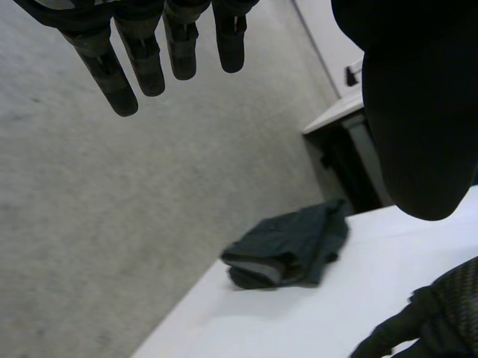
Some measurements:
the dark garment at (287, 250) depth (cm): 52.5
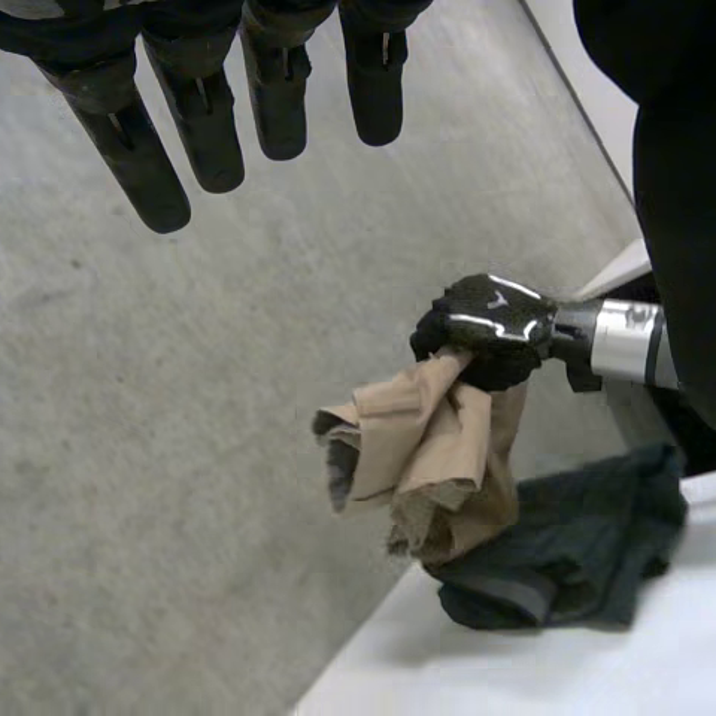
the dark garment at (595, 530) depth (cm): 52.8
